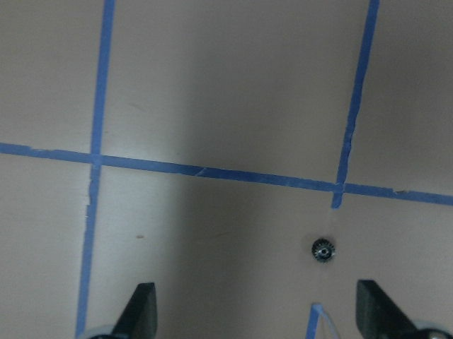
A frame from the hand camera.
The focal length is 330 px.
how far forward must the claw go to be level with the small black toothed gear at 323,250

0.170 meters.

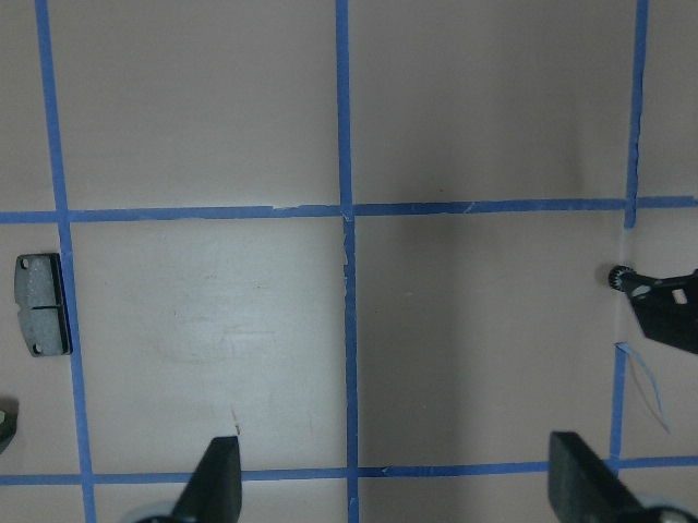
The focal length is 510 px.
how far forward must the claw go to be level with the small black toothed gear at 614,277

0.281 meters.

